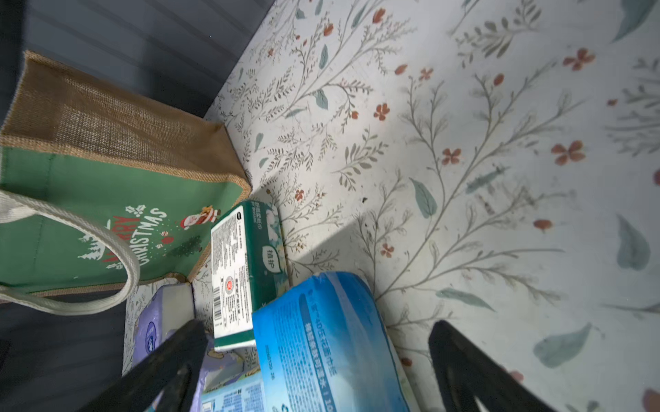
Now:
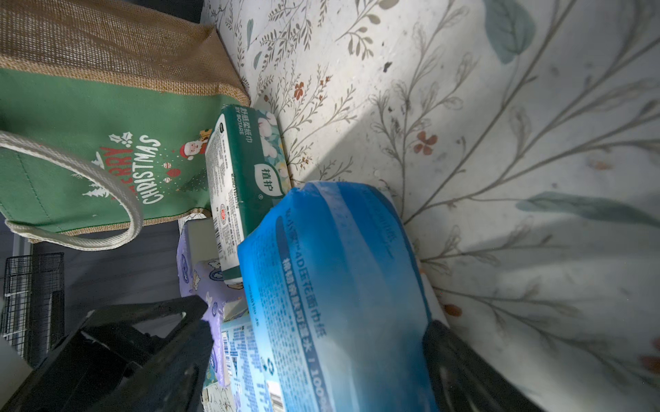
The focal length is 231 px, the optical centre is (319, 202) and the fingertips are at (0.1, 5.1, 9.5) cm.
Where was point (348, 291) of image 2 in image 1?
[348, 345]
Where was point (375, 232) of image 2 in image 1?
[360, 307]
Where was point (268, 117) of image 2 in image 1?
[272, 209]
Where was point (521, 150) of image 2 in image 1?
[435, 264]
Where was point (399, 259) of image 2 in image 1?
[375, 325]
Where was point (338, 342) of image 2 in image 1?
[345, 378]
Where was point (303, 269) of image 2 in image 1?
[320, 330]
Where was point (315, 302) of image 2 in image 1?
[329, 352]
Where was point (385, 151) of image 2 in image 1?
[362, 251]
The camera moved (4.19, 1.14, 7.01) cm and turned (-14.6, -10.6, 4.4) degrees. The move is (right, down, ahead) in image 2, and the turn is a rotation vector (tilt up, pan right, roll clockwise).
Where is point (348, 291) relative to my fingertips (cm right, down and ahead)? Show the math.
Same point in image 1: (348, 345)
Lens distortion: small
Without the rotation = (348, 345) rotated by (14.6, 10.6, -4.4) degrees = (395, 273)
Shift in x = 395 − 348 = 47 px
Pixels from centre = 395 − 319 = 76 px
Depth = (focal length × move right − pixels from centre × move ahead) / shift = (231 × 4.19 − 76 × 7.01) / 47 = (967.89 − 532.76) / 47 = 435.13 / 47 = 9.3 cm
Right of the camera ≈ 1.1 cm
Down from the camera ≈ 3.3 cm
From the fingertips = (right, down, depth) − fingertips = (1.1, 3.3, 9.3) − (0.1, 5.1, 9.5) = (1.0, -1.8, -0.2) cm
Between the fingers? maybe
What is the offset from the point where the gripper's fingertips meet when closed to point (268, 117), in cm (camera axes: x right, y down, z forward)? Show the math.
Same point in image 1: (272, 209)
Lens distortion: small
Without the rotation = (272, 209) rotated by (14.6, 10.6, -4.4) degrees = (313, 152)
Shift in x = 313 − 268 = 45 px
Pixels from centre = 313 − 319 = -6 px
Depth = (focal length × move right − pixels from centre × move ahead) / shift = (231 × 4.19 − (-6) × 7.01) / 45 = (967.89 − (-42.06)) / 45 = 1009.95 / 45 = 22.4 cm
Right of the camera ≈ -5.0 cm
Down from the camera ≈ -7.6 cm
From the fingertips = (right, down, depth) − fingertips = (-5.0, -7.6, 22.4) − (0.1, 5.1, 9.5) = (-5.1, -12.7, 12.9) cm
Between the fingers? no
